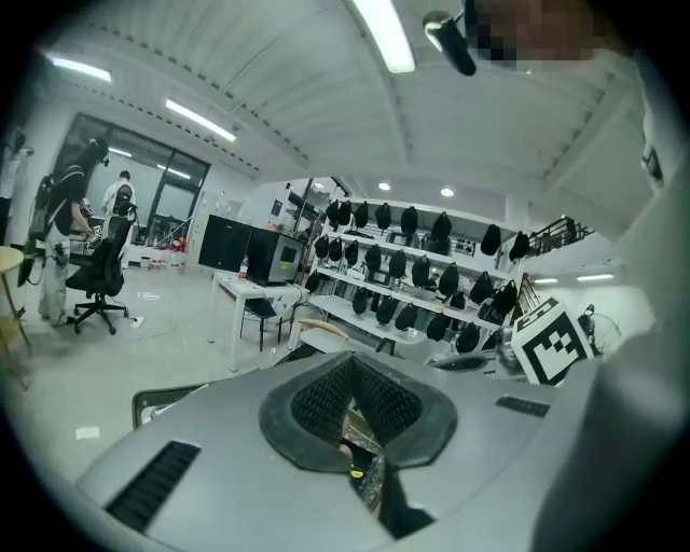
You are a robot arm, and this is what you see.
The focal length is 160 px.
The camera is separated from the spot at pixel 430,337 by 1184 millimeters.
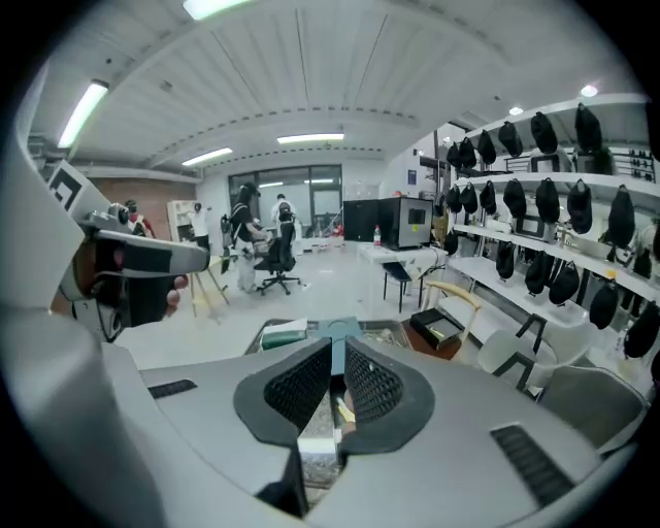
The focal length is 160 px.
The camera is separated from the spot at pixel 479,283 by 1512 millimeters.
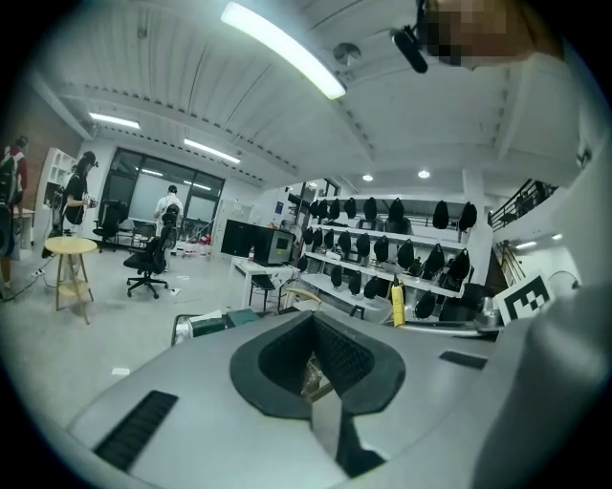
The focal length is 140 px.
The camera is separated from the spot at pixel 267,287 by 1901 millimeters.
